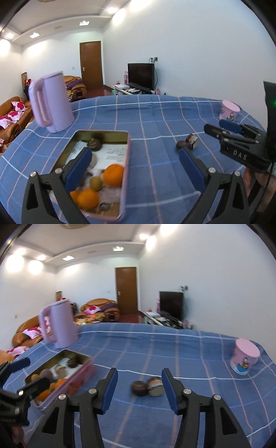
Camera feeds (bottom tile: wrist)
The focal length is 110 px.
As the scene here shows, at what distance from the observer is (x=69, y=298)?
3524mm

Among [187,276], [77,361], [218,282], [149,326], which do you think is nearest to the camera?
[77,361]

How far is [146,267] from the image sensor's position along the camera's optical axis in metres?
2.871

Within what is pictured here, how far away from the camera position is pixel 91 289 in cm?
365.8

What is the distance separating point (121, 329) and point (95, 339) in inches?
5.00

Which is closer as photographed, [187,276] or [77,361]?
[77,361]

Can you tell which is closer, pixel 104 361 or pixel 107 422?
pixel 107 422

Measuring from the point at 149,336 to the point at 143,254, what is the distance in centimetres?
382.4

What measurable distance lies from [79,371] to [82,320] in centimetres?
250.0

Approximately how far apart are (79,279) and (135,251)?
244.9cm

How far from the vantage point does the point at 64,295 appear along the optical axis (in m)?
3.389

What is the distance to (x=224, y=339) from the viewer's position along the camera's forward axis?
0.301 meters

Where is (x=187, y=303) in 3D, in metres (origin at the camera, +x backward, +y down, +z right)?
(-1.466, -0.511, 0.763)

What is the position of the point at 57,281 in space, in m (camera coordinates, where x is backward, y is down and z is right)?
(-3.084, -2.336, -3.378)

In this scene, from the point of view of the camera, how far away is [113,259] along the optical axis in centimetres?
343.8

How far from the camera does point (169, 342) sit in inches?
14.19

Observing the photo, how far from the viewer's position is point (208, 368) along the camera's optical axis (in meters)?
0.252

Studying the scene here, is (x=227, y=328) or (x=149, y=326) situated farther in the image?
(x=227, y=328)

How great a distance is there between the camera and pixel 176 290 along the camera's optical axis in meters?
1.725

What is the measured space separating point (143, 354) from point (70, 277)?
184.50 inches

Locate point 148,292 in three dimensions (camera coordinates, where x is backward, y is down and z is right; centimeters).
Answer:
(-317.9, -136.2, 32.0)

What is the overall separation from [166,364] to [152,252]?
3.105 metres

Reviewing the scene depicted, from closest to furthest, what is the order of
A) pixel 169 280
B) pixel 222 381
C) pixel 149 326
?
pixel 222 381, pixel 149 326, pixel 169 280
